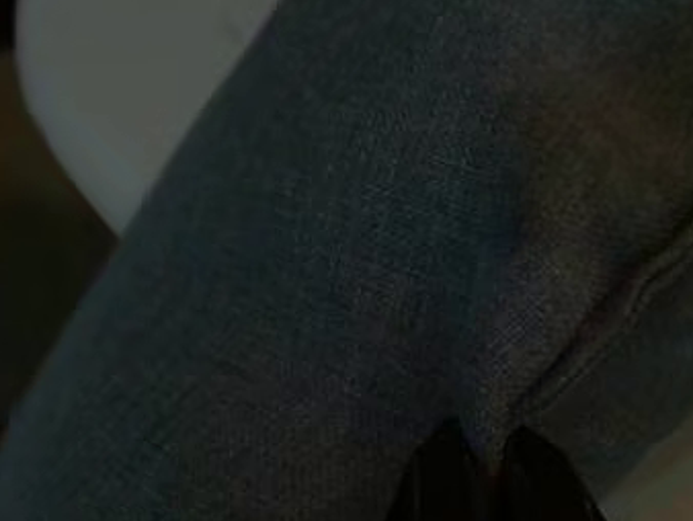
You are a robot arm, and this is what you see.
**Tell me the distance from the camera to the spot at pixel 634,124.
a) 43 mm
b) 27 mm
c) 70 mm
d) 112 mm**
d

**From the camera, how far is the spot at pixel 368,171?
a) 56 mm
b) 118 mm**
b

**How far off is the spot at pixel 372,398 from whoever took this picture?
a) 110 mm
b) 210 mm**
a

